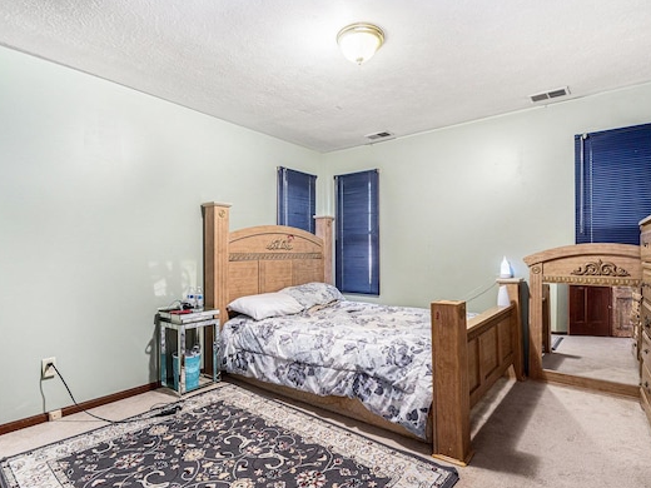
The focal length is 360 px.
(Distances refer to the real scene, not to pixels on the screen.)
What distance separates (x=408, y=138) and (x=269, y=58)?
2.15m

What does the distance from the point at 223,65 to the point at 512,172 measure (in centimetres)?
279

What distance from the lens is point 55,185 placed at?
2744mm

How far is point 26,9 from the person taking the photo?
2.13 meters

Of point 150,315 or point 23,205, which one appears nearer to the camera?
point 23,205

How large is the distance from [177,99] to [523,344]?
386 cm

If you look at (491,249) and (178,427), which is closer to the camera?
(178,427)

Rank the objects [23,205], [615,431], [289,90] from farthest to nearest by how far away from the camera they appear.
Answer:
1. [289,90]
2. [23,205]
3. [615,431]

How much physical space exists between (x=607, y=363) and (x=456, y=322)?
204 cm

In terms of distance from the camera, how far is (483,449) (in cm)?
208

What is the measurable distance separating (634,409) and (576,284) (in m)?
1.00

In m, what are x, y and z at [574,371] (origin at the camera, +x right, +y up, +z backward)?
(2.12, -1.08, -2.99)

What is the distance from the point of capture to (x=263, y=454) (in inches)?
83.4

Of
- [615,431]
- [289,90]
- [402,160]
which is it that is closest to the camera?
[615,431]

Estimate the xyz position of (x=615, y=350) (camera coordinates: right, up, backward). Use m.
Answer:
(2.50, -0.92, -3.00)

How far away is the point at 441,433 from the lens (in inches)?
78.5

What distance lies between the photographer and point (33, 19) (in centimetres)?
222

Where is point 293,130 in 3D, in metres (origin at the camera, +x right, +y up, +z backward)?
(-0.35, 1.28, -4.12)

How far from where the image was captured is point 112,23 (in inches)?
87.3

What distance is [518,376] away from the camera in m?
3.13

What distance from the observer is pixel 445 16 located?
2061 millimetres

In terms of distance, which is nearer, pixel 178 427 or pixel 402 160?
pixel 178 427

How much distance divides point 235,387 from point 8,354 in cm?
158
